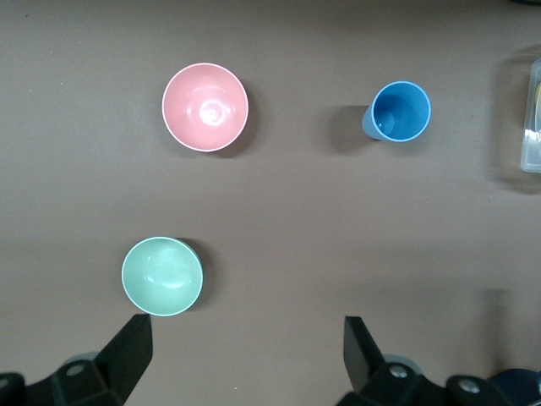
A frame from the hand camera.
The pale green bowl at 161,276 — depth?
That's 22.8 inches.
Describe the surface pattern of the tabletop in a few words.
Plain, smooth grey-beige
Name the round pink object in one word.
Bowl
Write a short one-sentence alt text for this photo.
A pink bowl, a mint green bowl and a blue cup sit on a plain greyish surface above black gripper fingers.
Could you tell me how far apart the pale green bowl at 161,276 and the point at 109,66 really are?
About 14.7 inches.
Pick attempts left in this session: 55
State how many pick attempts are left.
55 pick attempts
